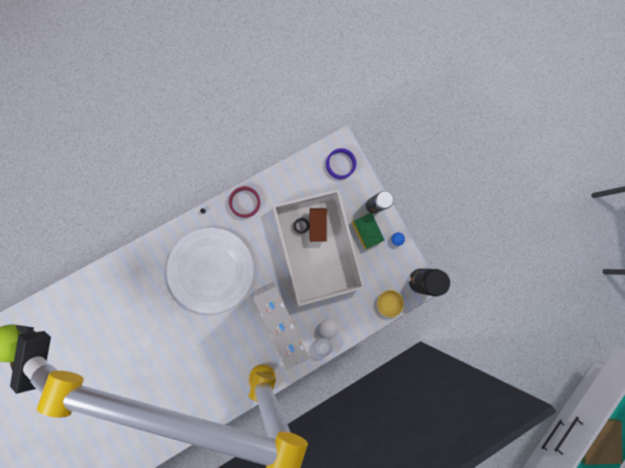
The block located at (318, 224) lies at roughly 1.35m from the camera.
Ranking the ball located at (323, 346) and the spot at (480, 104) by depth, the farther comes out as the spot at (480, 104).
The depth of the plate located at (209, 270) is 1.36m.
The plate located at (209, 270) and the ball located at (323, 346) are 0.40m apart.
